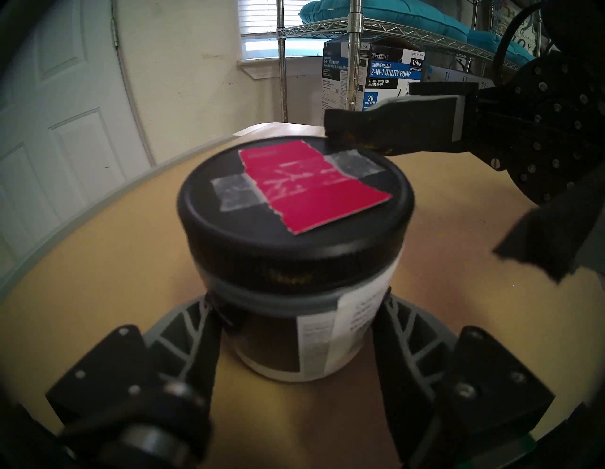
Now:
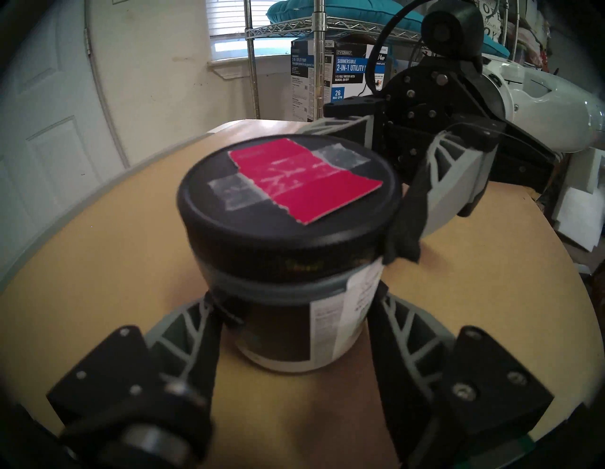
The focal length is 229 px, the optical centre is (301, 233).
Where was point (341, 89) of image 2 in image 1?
[375, 94]
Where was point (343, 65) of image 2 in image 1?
[378, 70]
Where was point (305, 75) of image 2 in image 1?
[337, 78]
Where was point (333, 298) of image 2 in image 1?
moved
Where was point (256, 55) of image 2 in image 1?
[287, 55]
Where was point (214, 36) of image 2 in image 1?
[245, 34]
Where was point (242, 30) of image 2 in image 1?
[274, 30]
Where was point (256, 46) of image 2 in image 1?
[288, 47]
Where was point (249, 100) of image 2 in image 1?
[277, 102]
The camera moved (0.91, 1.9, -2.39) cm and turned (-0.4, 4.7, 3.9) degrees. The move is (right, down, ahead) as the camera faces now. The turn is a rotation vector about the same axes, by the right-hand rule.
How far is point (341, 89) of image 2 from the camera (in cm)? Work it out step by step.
In image 1: (375, 94)
Lens distortion: too large to triangulate
Depth ≈ 61.5 cm
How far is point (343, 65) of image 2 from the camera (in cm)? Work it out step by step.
In image 1: (378, 70)
Lens distortion: too large to triangulate
Depth ≈ 57.2 cm
